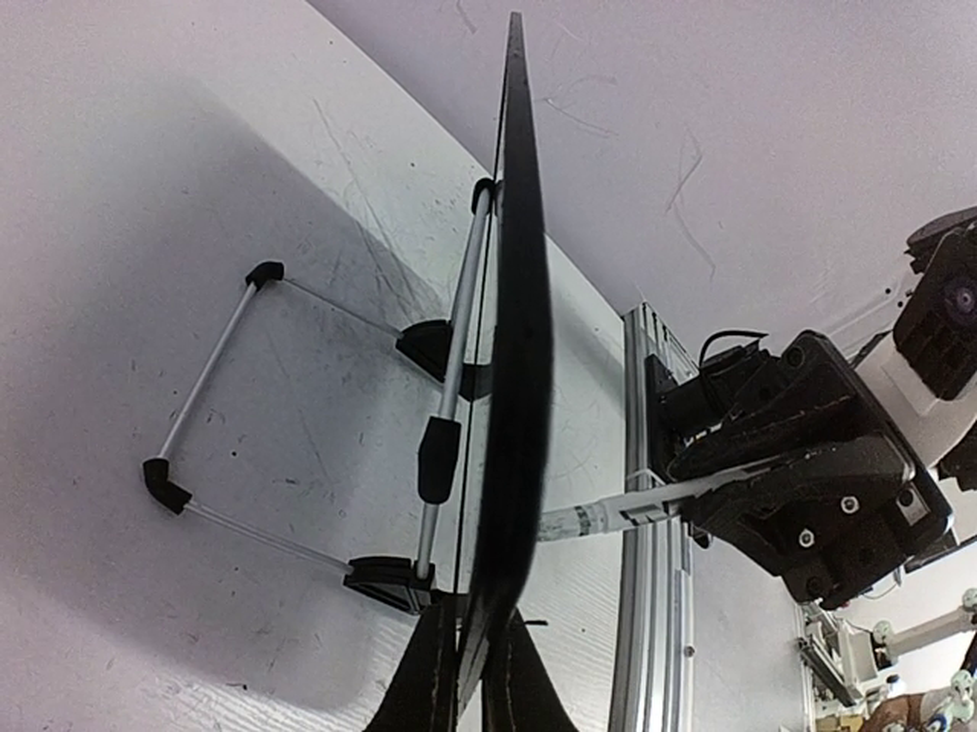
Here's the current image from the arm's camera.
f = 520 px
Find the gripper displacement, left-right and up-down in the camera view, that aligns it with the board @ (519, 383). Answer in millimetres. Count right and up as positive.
(5, 59)
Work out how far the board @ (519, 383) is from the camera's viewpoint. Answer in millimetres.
59
